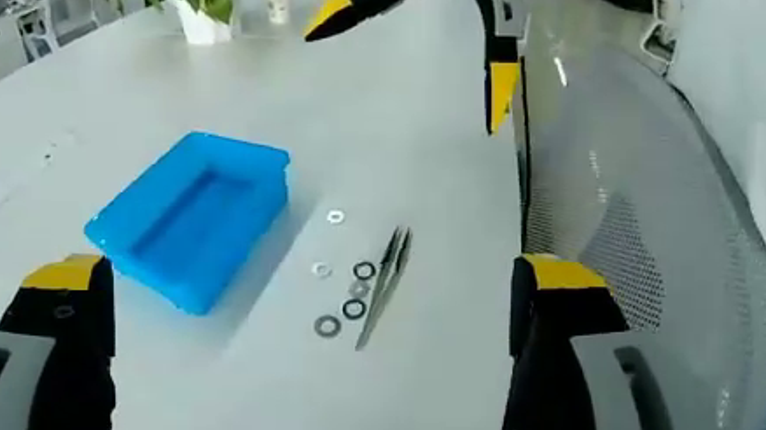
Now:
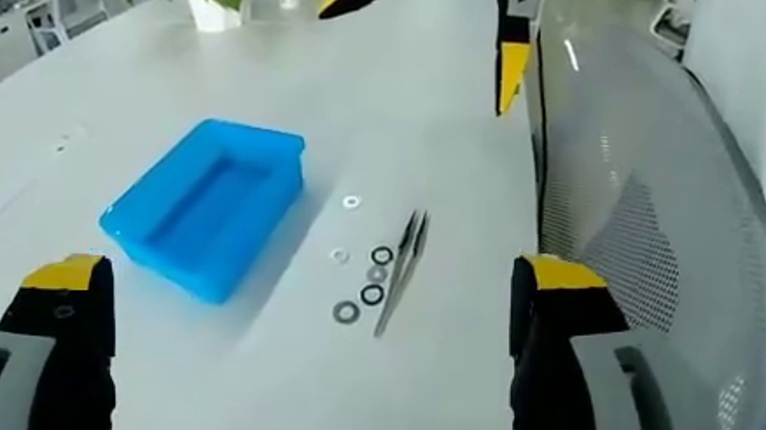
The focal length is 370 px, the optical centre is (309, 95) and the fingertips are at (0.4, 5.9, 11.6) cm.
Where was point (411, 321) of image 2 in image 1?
[393, 334]
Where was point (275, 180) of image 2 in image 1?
[259, 194]
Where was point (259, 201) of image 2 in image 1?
[244, 214]
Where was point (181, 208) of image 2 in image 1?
[166, 219]
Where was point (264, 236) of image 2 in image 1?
[248, 249]
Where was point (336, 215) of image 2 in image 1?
[320, 230]
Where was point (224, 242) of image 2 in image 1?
[209, 253]
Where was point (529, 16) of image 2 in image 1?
[516, 36]
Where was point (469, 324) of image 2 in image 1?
[452, 338]
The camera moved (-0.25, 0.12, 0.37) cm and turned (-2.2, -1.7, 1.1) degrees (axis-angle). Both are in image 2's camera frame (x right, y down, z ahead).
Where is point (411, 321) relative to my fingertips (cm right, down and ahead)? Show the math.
In image 1: (393, 334)
Lens distortion: too large to triangulate
Depth by eye ≈ 21.7 cm
Right of the camera ≈ 7.1 cm
Down from the camera ≈ 15.8 cm
Offset = (right, down, depth) - fingertips = (7.1, 15.8, 21.7) - (0.4, 5.9, 11.6) = (6.7, 9.9, 10.1) cm
Between the fingers? no
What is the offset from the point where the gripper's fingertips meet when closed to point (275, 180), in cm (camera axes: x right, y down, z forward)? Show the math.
In image 1: (259, 194)
Lens distortion: small
With the camera's turn undone = (259, 194) rotated by (2.2, 1.7, -1.1) degrees = (272, 179)
Shift in x = 272 - 275 = -3 px, too small to triangulate
Depth by eye ≈ 30.0 cm
Right of the camera ≈ -2.9 cm
Down from the camera ≈ 7.0 cm
Offset = (right, down, depth) - fingertips = (-2.9, 7.0, 30.0) - (0.4, 5.9, 11.6) = (-3.3, 1.1, 18.4) cm
Between the fingers? no
